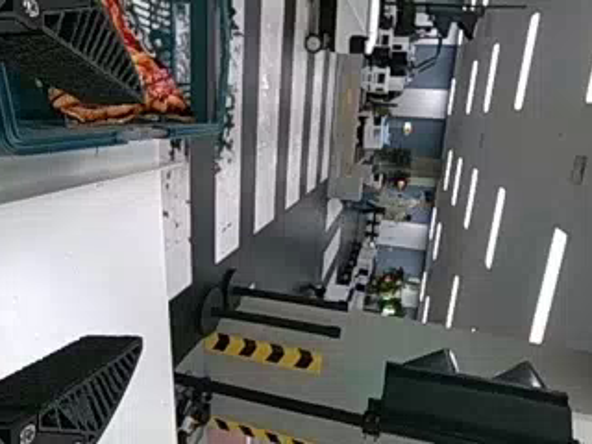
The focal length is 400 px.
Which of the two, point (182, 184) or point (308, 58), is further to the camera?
point (308, 58)

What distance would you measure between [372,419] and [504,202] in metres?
5.170

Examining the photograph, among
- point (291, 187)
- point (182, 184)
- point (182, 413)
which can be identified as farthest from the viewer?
point (291, 187)

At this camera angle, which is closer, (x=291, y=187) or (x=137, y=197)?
(x=137, y=197)

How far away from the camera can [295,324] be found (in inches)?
98.93

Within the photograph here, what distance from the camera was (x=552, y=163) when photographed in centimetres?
424.0

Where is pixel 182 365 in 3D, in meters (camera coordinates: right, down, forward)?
(-0.693, 0.875, 2.439)

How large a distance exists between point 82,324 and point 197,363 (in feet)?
7.499

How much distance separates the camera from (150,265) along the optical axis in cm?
64.7

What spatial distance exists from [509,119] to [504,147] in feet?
1.398

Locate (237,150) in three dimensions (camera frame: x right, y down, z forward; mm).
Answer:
(-411, -503, 2827)

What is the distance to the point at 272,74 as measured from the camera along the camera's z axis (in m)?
3.323

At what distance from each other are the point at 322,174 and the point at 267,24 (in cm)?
322.4

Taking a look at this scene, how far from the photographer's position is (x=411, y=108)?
14.392 meters

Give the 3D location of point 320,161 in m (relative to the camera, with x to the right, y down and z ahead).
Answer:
(0.357, -0.865, 5.772)

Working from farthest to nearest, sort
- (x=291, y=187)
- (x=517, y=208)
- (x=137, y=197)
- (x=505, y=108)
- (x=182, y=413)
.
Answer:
(x=505, y=108) > (x=517, y=208) > (x=291, y=187) > (x=182, y=413) > (x=137, y=197)

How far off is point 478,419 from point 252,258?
219.9cm

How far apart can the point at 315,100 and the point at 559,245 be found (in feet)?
10.062

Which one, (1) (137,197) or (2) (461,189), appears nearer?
(1) (137,197)

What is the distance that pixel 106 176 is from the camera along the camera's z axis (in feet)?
1.641

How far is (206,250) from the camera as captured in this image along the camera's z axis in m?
2.560

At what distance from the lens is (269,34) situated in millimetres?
3144

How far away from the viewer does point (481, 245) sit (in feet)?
22.634
